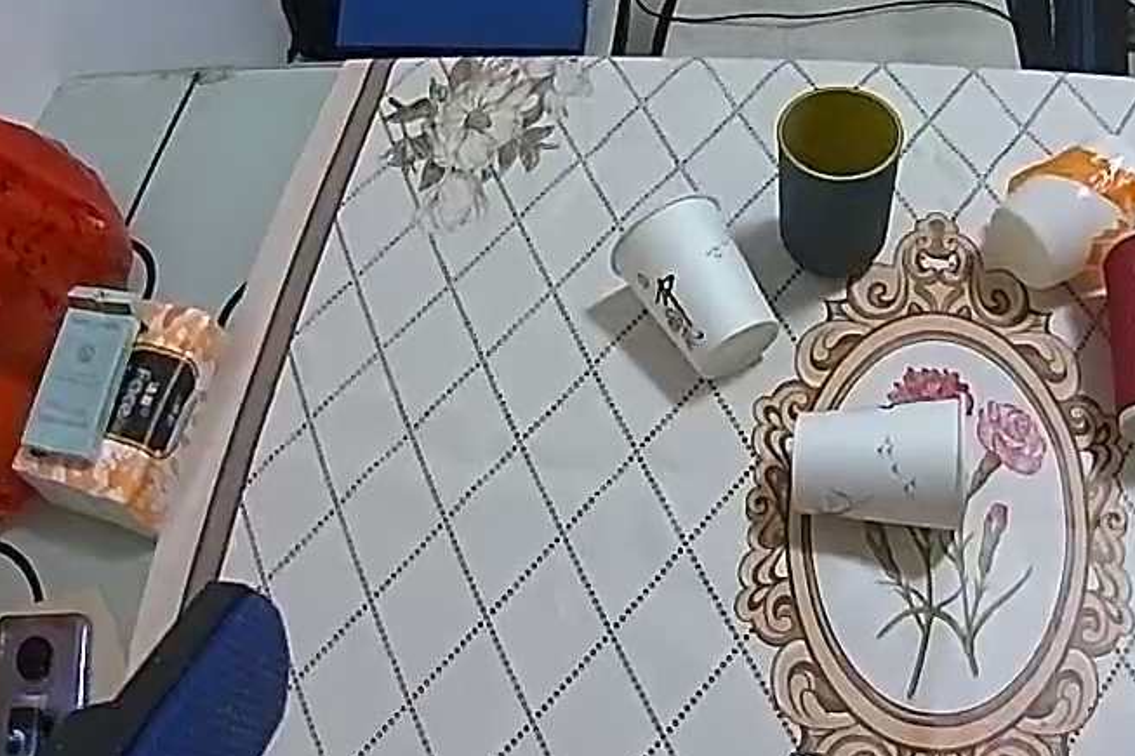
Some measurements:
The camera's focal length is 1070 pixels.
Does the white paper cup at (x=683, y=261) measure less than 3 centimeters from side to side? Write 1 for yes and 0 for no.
0

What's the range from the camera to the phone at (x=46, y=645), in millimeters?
Approx. 515 millimeters

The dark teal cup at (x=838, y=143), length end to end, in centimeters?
Approx. 11.5 centimeters

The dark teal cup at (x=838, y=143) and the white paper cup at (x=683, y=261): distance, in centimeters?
Approx. 11.6 centimeters

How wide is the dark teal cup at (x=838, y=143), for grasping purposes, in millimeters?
Approx. 63 millimeters

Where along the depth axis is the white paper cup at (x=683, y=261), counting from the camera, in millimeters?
Approx. 592 millimeters

